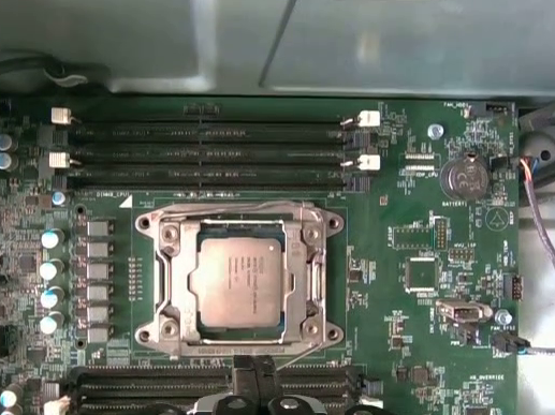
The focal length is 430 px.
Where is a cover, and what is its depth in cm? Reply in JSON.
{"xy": [170, 284], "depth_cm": 20.6}
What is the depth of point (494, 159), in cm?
21.4
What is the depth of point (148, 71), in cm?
18.9
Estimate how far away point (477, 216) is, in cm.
21.6
